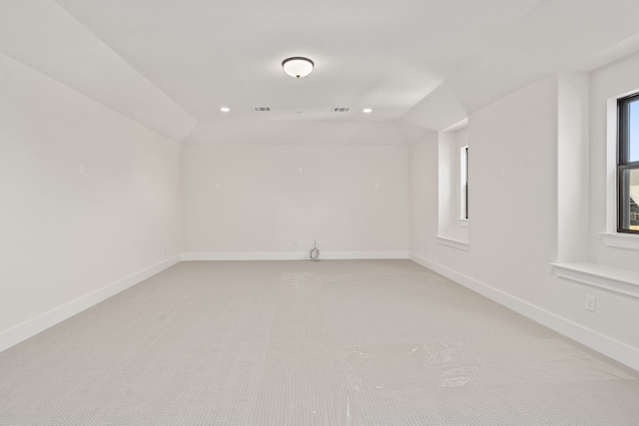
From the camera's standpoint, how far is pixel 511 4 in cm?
229

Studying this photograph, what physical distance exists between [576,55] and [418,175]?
3.53 meters

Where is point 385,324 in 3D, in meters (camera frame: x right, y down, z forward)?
(0.62, 1.04, 2.87)

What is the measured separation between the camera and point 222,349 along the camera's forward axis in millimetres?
2383

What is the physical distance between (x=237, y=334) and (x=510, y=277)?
2.85 metres

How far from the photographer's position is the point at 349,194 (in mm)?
6414

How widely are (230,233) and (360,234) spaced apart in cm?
268

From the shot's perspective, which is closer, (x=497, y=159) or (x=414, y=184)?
(x=497, y=159)

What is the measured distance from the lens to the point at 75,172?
127 inches

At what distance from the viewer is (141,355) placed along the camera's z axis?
2285 millimetres

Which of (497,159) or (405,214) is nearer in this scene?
(497,159)

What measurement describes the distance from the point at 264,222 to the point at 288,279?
6.62ft

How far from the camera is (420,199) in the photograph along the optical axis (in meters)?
5.87

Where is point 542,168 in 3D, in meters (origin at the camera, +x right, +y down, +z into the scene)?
(2.11, -0.42, 2.92)

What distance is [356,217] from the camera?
6.43m

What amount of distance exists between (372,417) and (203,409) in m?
0.91

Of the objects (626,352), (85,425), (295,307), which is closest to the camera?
(85,425)

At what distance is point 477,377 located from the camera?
197cm

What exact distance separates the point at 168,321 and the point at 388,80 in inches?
143

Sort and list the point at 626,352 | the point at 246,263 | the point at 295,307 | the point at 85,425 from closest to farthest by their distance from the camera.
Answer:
the point at 85,425, the point at 626,352, the point at 295,307, the point at 246,263

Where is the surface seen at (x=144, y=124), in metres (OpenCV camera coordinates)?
(-2.62, -1.33, 4.64)

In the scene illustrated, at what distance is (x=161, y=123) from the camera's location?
4879mm

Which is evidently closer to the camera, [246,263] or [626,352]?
[626,352]
